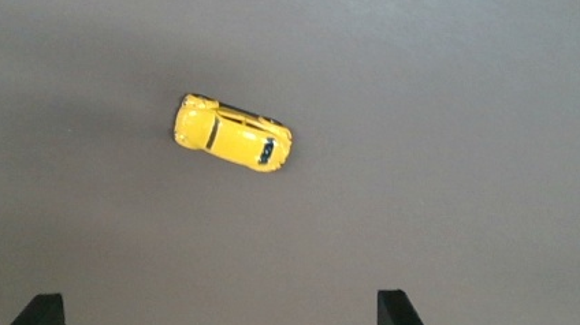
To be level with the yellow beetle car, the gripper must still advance 30 centimetres.
